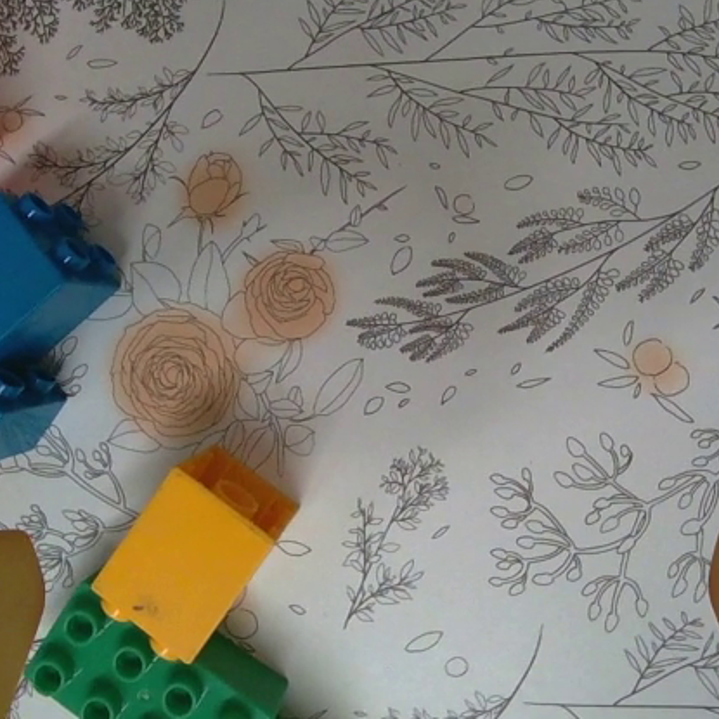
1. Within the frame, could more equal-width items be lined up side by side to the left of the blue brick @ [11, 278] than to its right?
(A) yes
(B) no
B
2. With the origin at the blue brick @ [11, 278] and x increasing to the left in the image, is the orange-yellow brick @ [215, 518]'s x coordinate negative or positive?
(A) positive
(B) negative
B
